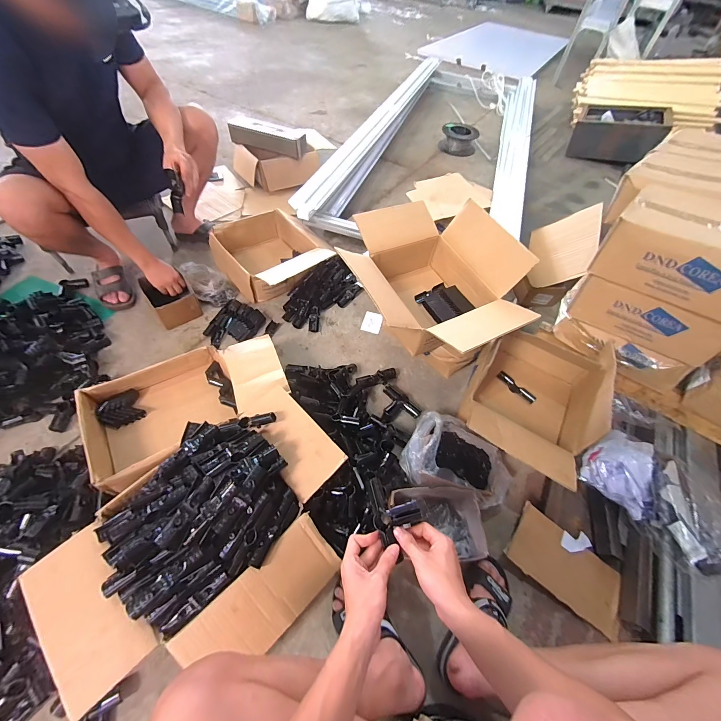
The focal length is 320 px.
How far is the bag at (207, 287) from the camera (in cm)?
121.3
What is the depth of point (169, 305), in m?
1.05
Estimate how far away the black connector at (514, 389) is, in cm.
101.3
